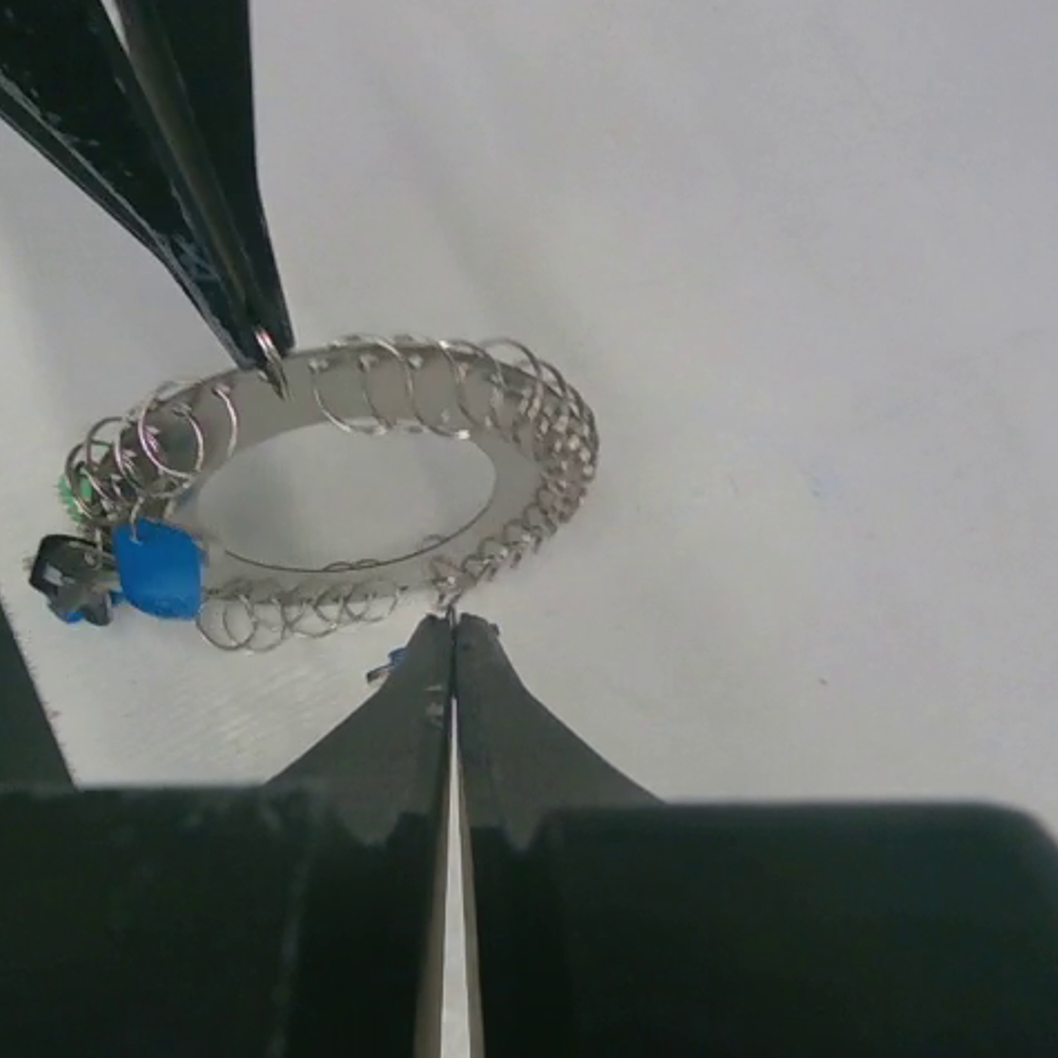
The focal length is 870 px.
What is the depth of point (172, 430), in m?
0.191
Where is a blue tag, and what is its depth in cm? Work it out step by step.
Pixel: (159, 557)
Opposite edges: (119, 569), (203, 569)
Apparent size = 203 − 119 = 84 px
Real size ≈ 2.1 cm
Distance = focal length × real size ÷ apparent size = 870 × 2.1 ÷ 84 = 21.8 cm
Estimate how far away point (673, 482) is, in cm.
34.9
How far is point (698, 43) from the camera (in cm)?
41.4
